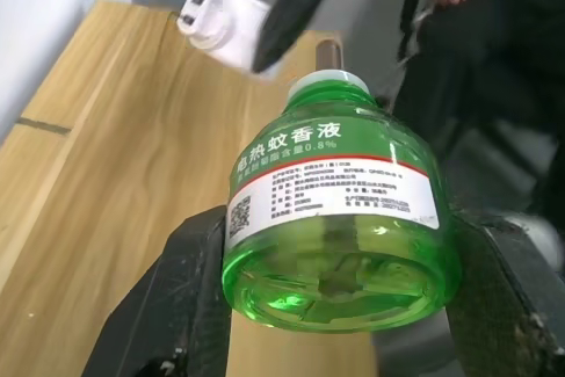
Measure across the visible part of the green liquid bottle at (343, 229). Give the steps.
Real size: about 5.8 cm
Edges: (338, 332), (353, 74)
Apparent size = sqrt((353 - 338)^2 + (332 - 74)^2) = 258 px
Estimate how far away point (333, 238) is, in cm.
6.9
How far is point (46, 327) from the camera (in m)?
0.29
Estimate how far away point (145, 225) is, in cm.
35.0
